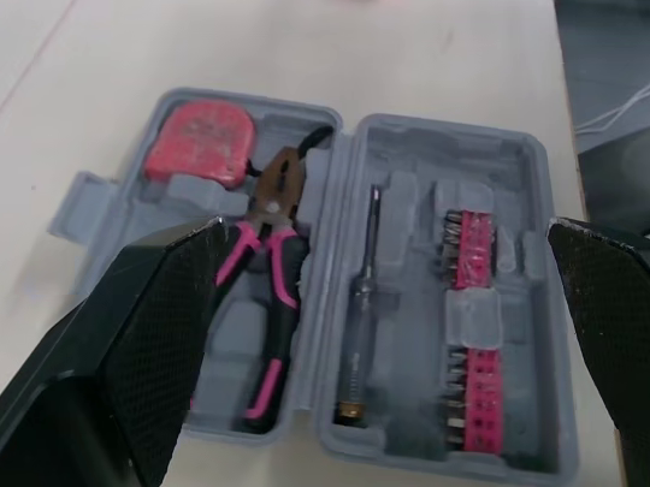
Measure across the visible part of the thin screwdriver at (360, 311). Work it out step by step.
Physical size ≈ 12.9 cm
Endpoints: (350, 426), (371, 188)
Size in pixels = √((371 - 350)² + (426 - 188)²) = 239 px
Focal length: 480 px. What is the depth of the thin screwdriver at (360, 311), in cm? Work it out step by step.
Depth = focal length · physical size / size in pixels = 480 · 12.9 / 239 = 25.9 cm
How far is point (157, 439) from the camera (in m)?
0.068
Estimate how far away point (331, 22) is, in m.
0.381
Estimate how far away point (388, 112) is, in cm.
33.2
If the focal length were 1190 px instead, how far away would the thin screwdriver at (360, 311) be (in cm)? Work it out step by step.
Depth = focal length · physical size / size in pixels = 1190 · 12.9 / 239 = 64.2 cm
